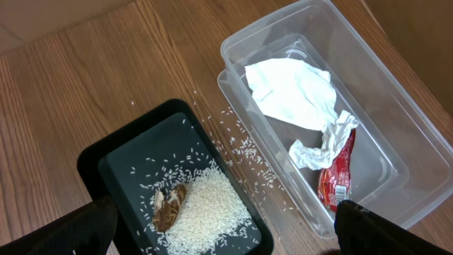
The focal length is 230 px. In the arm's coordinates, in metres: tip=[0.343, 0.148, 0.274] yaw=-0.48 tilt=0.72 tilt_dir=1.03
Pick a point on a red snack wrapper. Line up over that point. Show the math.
Red snack wrapper: at (334, 187)
Going straight down, the gripper lands at: (216, 195)
Gap right in the picture ≈ 0.176 m
Gap up in the picture ≈ 0.013 m
Picture right, in the arm's axes = (cos(yaw), sin(yaw)) = (cos(-0.48), sin(-0.48)) = (0.887, -0.462)
Picture up, in the arm's axes = (-sin(yaw), cos(yaw)) = (0.462, 0.887)
Move = gap right * picture right + gap up * picture up = 0.176 * (0.887, -0.462) + 0.013 * (0.462, 0.887) = (0.162, -0.070) m
Goal = tip + move = (0.343, 0.148) + (0.162, -0.070) = (0.505, 0.078) m
Length of the move = sqrt(0.162^2 + (-0.070)^2) = 0.176 m
Lined up before moving (within 0.02 m)? 0.176 >= 0.02, so no
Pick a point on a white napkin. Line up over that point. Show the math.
White napkin: at (294, 93)
Going straight down, the gripper lands at: (216, 195)
Gap right in the picture ≈ 0.129 m
Gap up in the picture ≈ 0.168 m
Picture right, in the arm's axes = (cos(yaw), sin(yaw)) = (cos(-0.48), sin(-0.48)) = (0.887, -0.462)
Picture up, in the arm's axes = (-sin(yaw), cos(yaw)) = (0.462, 0.887)
Move = gap right * picture right + gap up * picture up = 0.129 * (0.887, -0.462) + 0.168 * (0.462, 0.887) = (0.192, 0.089) m
Goal = tip + move = (0.343, 0.148) + (0.192, 0.089) = (0.535, 0.237) m
Length of the move = sqrt(0.192^2 + 0.089^2) = 0.212 m
Lined up before moving (within 0.02 m)? 0.212 >= 0.02, so no
